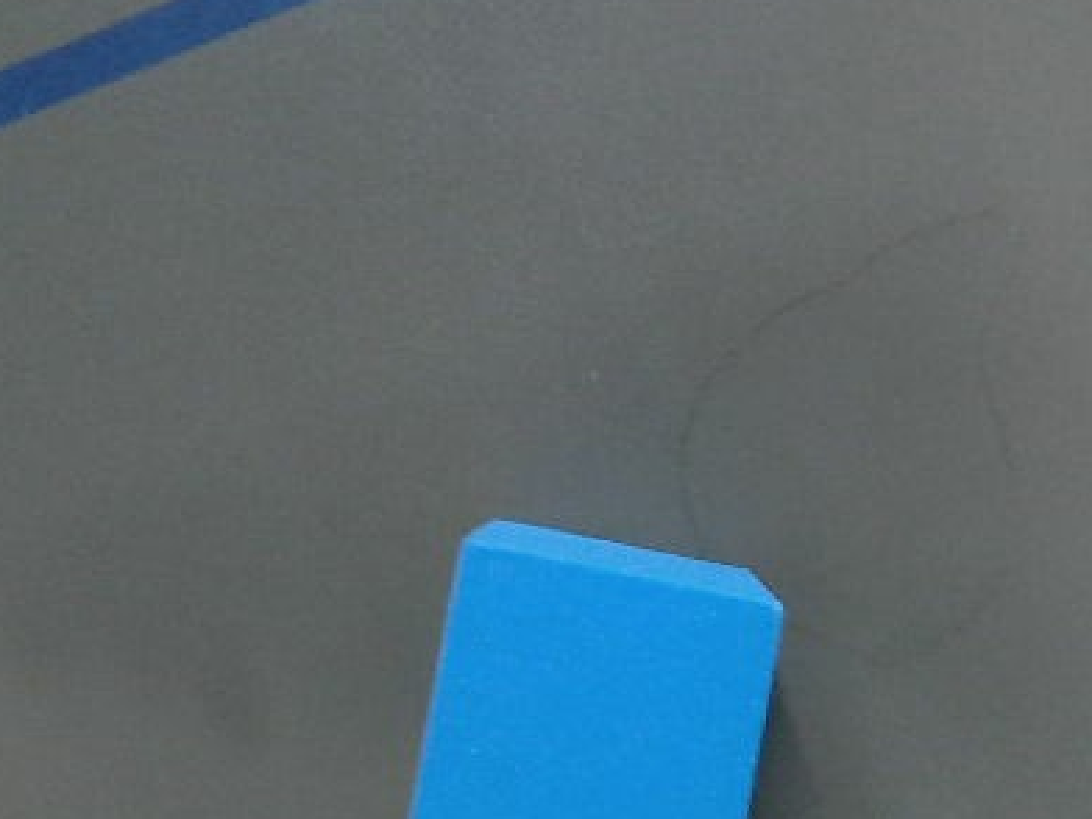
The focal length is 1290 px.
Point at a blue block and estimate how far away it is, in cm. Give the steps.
Location: (600, 703)
Endpoints: (436, 684), (756, 748)
Size in pixels = sqrt((756 - 436)^2 + (748 - 684)^2) = 326 px
True size ≈ 4.6 cm
Distance = focal length * true size / size in pixels = 1290 * 4.6 / 326 = 18.2 cm
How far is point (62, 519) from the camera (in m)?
0.244
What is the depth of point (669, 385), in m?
0.241
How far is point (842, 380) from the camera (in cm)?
24.0
